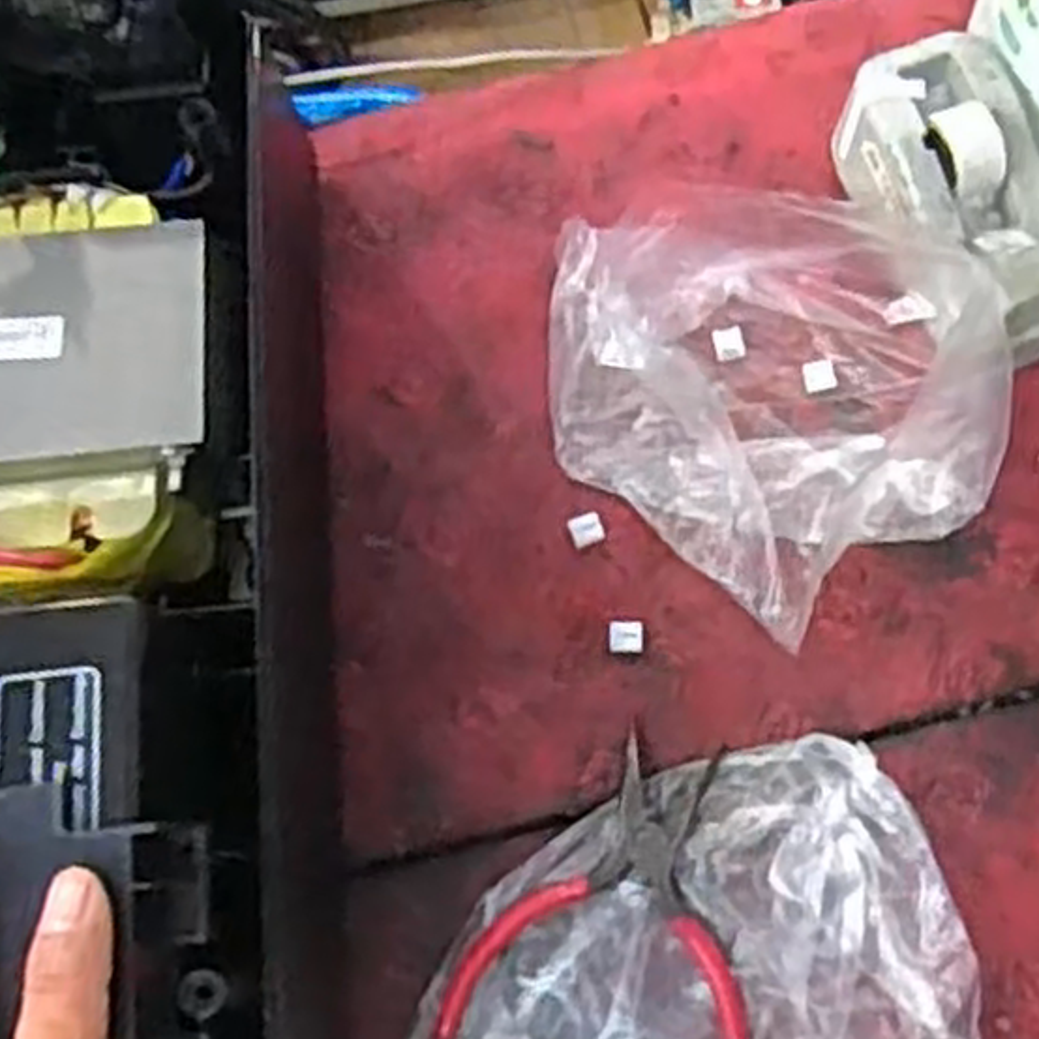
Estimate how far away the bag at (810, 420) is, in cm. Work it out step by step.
Edges: (549, 412), (1012, 412)
Actual span ≈ 16.0 cm
Span in pixels = 1012 - 549 = 463 px
Focal length ≈ 1380 px
Distance from the camera = focal length * actual span / span in pixels = 1380 * 16.0 / 463 = 47.7 cm
